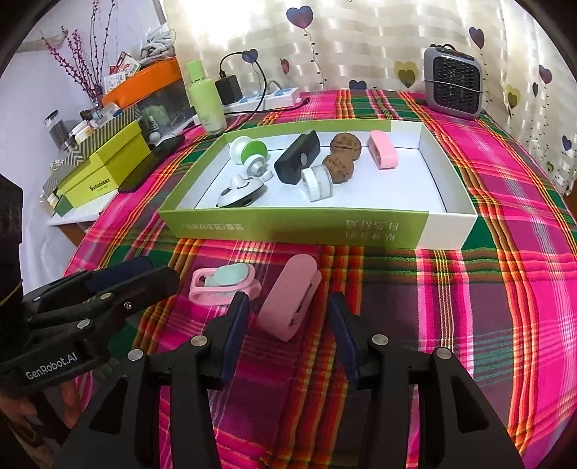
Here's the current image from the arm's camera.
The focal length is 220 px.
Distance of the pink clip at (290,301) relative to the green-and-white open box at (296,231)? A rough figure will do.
54mm
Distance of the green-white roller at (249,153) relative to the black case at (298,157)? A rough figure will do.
56mm
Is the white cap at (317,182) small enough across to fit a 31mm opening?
Yes
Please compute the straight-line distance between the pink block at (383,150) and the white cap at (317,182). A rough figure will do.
79mm
